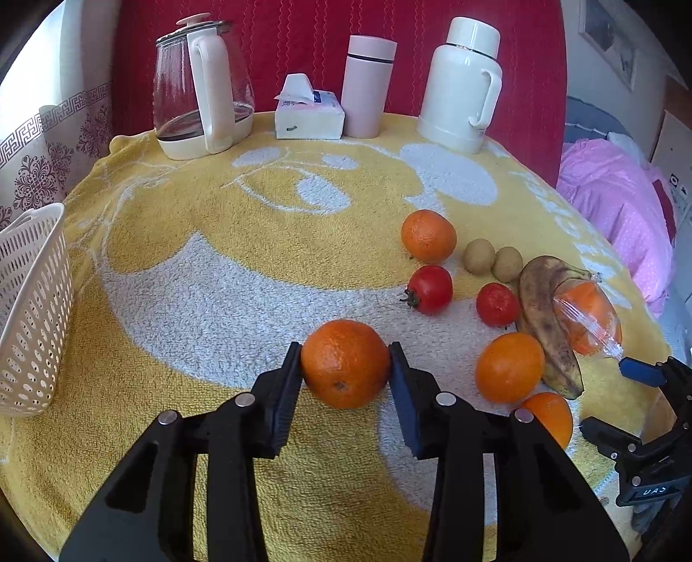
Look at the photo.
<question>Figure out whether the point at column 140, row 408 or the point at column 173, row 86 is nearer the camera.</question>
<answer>The point at column 140, row 408</answer>
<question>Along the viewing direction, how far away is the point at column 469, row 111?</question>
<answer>31.6 cm</answer>
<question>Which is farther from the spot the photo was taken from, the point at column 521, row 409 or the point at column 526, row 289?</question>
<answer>The point at column 526, row 289</answer>
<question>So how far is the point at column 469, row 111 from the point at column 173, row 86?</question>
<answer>42.2 cm</answer>
